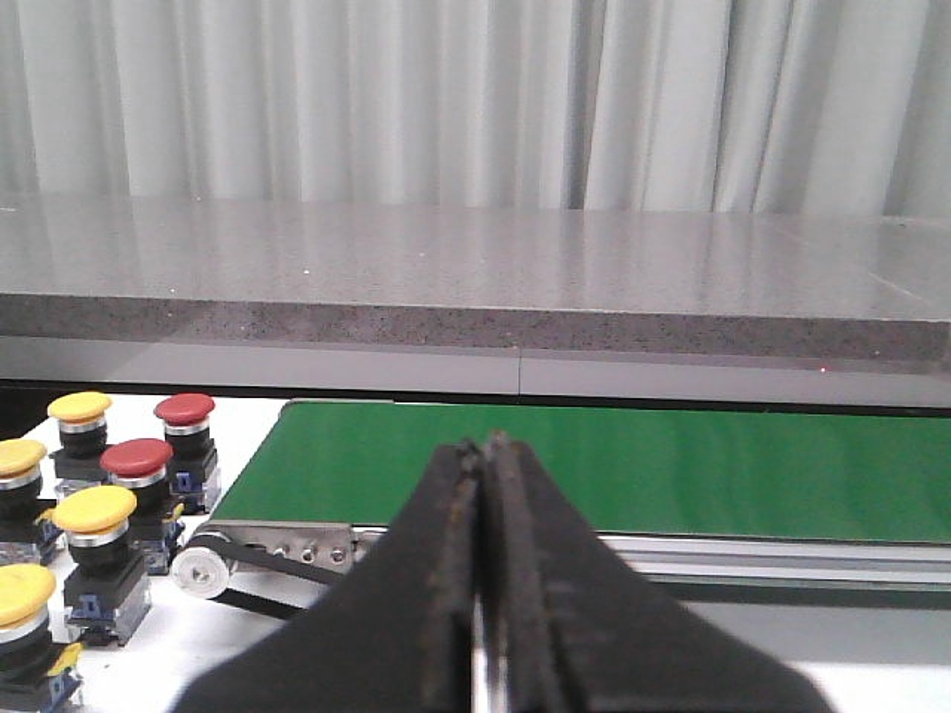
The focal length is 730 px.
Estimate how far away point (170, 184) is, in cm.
128.6
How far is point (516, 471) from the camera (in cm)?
10.6
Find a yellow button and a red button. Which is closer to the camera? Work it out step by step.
Yellow button: at (95, 510), depth ≈ 36.9 cm
Red button: at (184, 409), depth ≈ 48.7 cm
Comparison: 36.9 < 48.7
Closer: yellow button
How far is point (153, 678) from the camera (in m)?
0.36
